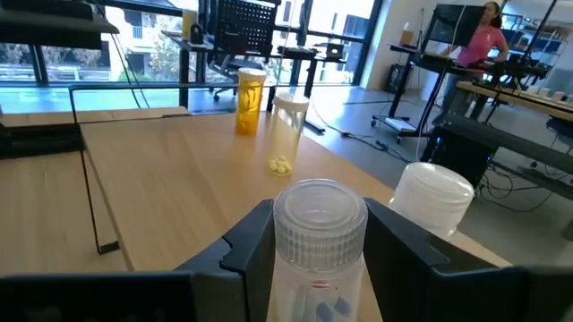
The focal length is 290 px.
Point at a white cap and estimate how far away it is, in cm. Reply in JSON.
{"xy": [319, 209], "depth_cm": 9.6}
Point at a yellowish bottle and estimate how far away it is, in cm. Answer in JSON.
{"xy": [252, 76], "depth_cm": 26.0}
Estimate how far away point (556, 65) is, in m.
3.263
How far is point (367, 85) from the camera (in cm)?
518.3
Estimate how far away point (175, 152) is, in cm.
22.9
